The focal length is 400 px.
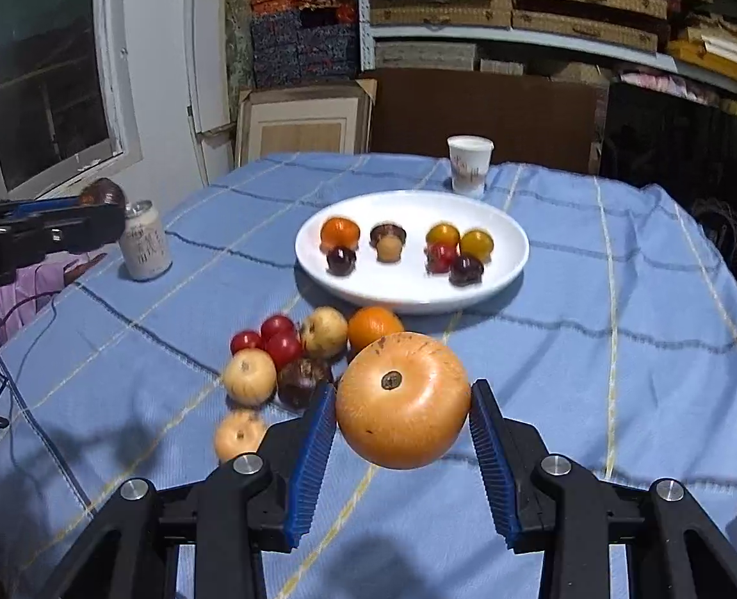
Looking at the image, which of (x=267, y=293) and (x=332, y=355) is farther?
(x=267, y=293)

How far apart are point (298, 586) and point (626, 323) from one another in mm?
360

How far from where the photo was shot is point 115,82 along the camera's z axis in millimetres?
1112

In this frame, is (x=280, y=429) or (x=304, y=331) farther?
(x=304, y=331)

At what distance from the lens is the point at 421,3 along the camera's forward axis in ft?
3.709

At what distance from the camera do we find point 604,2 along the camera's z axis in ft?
2.790

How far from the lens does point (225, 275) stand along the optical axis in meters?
0.453

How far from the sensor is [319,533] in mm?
209

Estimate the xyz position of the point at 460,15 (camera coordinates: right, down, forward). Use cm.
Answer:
(30.2, -101.0, 111.0)

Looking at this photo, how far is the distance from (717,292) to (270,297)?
0.530 metres

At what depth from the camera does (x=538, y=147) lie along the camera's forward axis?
1242 mm

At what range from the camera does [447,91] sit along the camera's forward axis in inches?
50.63

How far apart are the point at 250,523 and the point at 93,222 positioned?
0.149m

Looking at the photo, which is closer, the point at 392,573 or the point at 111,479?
the point at 392,573

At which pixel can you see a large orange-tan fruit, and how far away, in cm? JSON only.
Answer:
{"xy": [403, 400], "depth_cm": 10.9}

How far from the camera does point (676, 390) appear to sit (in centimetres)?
25.3

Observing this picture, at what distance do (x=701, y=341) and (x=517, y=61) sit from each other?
1327 millimetres

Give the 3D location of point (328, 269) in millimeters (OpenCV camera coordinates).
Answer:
(-43, -32, 426)
